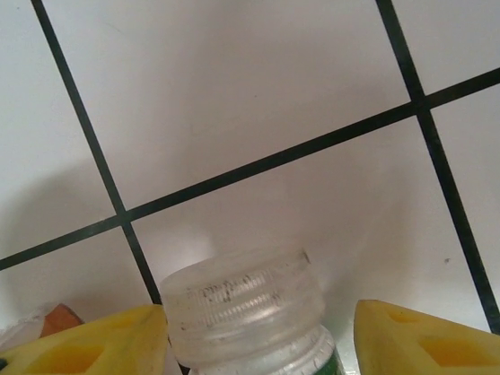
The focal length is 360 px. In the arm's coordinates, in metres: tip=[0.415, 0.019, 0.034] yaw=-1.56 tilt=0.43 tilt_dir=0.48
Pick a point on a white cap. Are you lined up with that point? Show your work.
White cap: at (234, 305)
Where the gripper would land: (258, 321)
Gap right in the picture ≈ -0.003 m
Gap up in the picture ≈ 0.010 m
Picture right, in the arm's axes = (cos(yaw), sin(yaw)) = (cos(-1.56), sin(-1.56)) = (0.011, -1.000)
Picture up, in the arm's axes = (-sin(yaw), cos(yaw)) = (1.000, 0.011)
Move = gap right × picture right + gap up × picture up = -0.003 × (0.011, -1.000) + 0.010 × (1.000, 0.011) = (0.010, 0.003) m
Target = tip + move = (0.415, 0.019) + (0.010, 0.003) = (0.425, 0.022) m
Distance to move = √(0.010² + 0.003²) = 0.010 m
Lined up (within 0.02 m)? 0.010 < 0.02, so yes
